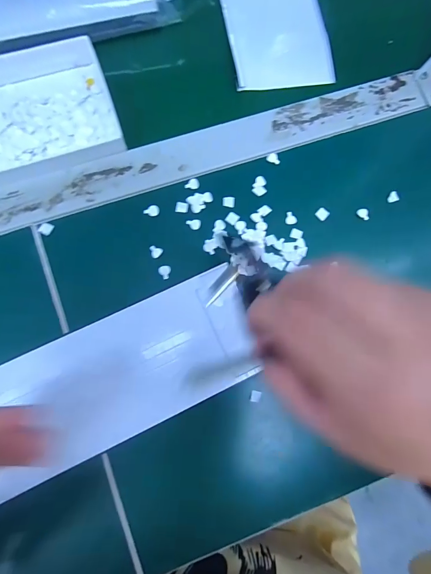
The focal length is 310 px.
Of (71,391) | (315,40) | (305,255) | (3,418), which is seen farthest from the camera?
(315,40)

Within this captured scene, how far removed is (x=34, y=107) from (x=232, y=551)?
1.420 ft

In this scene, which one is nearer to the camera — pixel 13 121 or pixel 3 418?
pixel 3 418

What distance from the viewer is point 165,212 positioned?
273 millimetres

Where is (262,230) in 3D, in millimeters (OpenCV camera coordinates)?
(42, -50, 278)

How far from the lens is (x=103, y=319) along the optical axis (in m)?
0.262

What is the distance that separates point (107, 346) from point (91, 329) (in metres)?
0.019

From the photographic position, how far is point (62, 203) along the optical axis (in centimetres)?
27.0

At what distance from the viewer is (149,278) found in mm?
266

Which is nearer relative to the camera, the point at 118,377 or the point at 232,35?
the point at 118,377

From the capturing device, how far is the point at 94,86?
0.945 feet

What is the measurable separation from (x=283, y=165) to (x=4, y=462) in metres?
0.297

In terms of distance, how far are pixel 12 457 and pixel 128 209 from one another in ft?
0.634

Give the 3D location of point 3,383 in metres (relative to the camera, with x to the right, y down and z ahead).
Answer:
(-0.166, 0.076, 0.244)

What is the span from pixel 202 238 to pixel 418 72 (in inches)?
10.67

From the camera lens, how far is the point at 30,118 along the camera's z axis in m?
0.277

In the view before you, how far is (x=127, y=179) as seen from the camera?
0.904 ft

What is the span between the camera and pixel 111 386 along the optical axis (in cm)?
25.6

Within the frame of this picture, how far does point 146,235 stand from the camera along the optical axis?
269mm

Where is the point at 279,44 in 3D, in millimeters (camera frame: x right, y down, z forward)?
(63, -240, 307)

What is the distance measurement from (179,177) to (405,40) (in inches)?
14.21

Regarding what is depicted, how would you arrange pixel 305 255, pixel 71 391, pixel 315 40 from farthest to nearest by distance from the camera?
1. pixel 315 40
2. pixel 305 255
3. pixel 71 391
